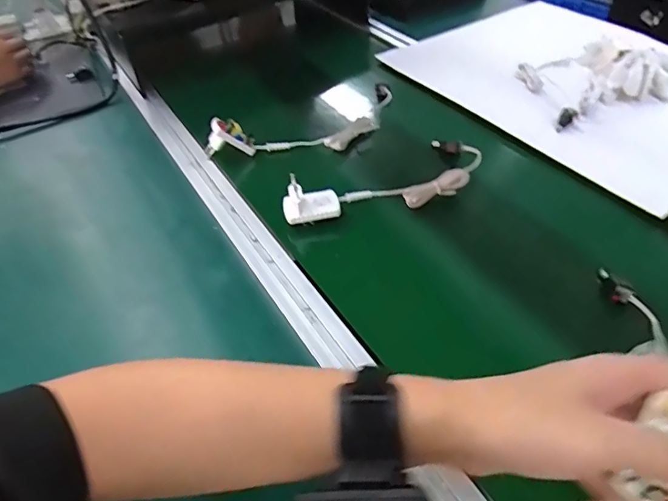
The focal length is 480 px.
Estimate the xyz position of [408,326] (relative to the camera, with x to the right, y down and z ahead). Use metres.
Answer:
(0.098, 0.100, 0.628)

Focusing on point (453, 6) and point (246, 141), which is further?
point (453, 6)

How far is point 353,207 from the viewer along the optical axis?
0.555m

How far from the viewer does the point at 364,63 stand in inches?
37.61

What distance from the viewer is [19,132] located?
28.20 inches

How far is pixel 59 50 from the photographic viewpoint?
0.861 meters

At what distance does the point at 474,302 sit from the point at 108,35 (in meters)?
0.783

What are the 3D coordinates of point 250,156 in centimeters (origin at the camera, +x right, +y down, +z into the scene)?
(-11.2, -12.6, 63.9)

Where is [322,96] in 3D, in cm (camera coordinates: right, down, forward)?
(-2.3, -30.9, 95.6)

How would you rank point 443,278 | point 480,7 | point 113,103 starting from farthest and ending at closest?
point 480,7 → point 113,103 → point 443,278

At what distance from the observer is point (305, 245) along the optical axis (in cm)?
55.5

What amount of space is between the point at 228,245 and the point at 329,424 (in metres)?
0.301

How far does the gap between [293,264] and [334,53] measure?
0.598 meters

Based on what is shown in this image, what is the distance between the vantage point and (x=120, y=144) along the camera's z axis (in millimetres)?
676

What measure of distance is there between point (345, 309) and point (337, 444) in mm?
339

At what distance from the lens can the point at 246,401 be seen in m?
0.267

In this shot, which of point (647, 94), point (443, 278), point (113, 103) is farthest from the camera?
point (113, 103)

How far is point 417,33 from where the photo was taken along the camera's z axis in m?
0.963

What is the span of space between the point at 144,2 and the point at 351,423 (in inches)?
31.29

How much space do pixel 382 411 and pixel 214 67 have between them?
2.598ft

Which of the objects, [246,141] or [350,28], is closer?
[246,141]

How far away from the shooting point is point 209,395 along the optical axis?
27.0 centimetres

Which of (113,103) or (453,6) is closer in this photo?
(113,103)
